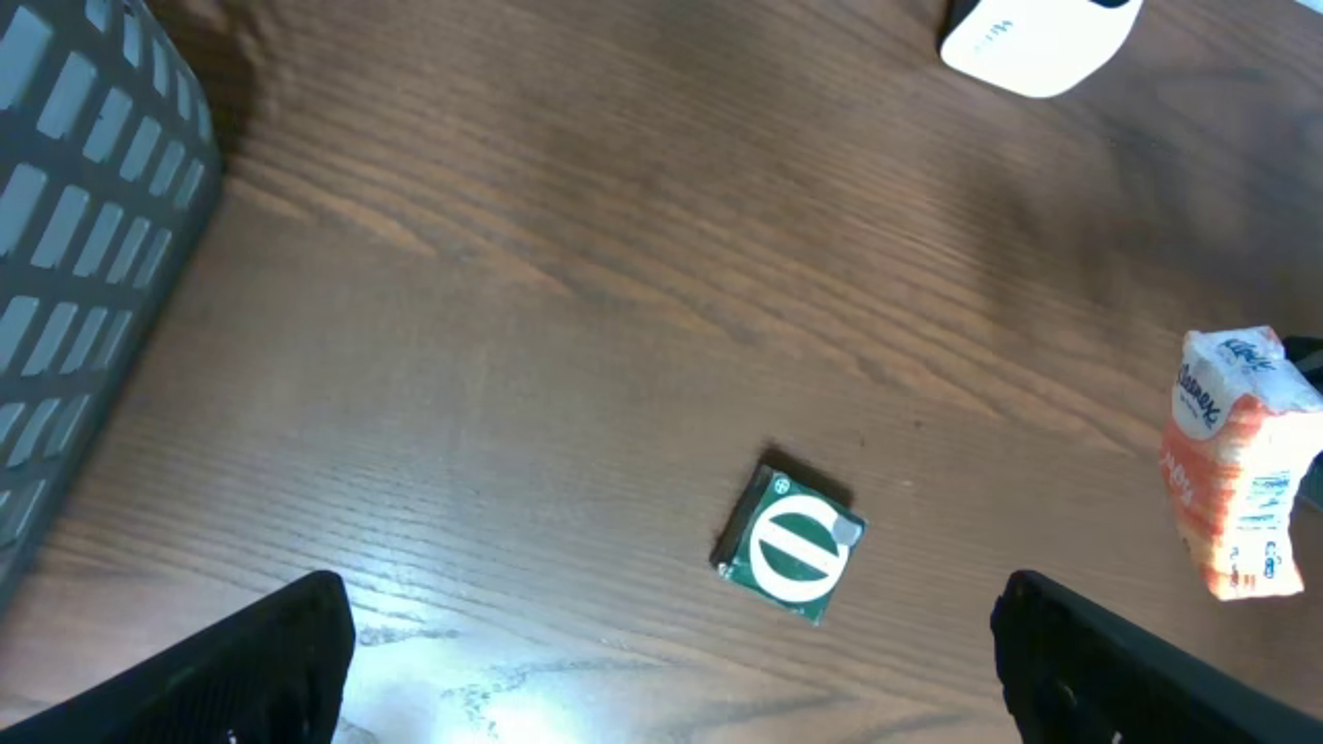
- please estimate depth for the green packet @ (792, 536)
Answer in m. Number only.
= 0.354
- Does the width of the green packet @ (792, 536) exceed 0.1 meters? Yes or no?
= no
